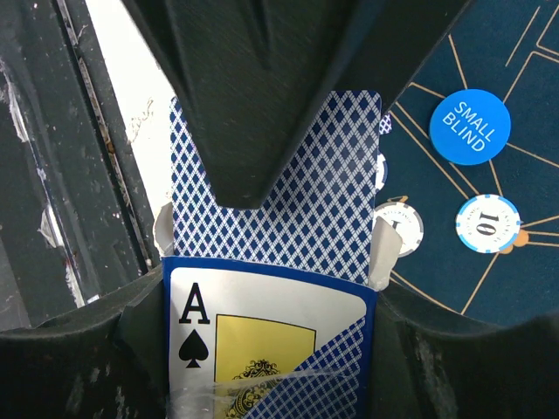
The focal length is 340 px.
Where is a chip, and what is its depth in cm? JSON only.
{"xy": [487, 220], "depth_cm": 23.1}
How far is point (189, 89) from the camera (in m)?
0.069
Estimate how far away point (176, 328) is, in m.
0.104
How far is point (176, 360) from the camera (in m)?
0.105
